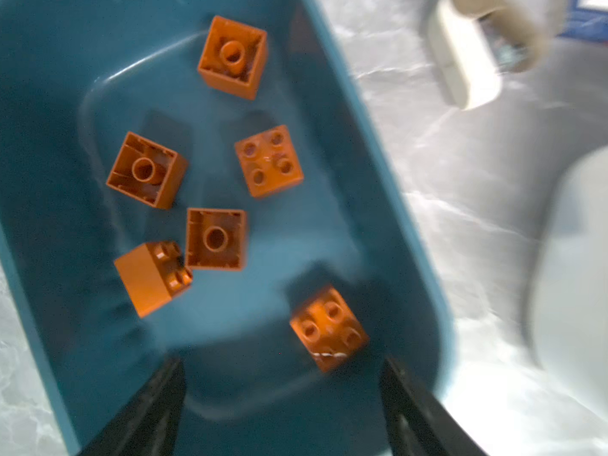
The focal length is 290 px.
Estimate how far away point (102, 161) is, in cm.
18.2
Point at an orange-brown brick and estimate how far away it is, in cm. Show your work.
Pixel: (326, 326)
Edges: (304, 345), (352, 312)
Apparent size = sqrt((352 - 304)**2 + (345 - 312)**2) = 58 px
True size ~ 3.1 cm
Distance from the camera = focal length * true size / apparent size = 290 * 3.1 / 58 = 15.5 cm
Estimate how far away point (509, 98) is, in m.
0.18
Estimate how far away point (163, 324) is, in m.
0.18
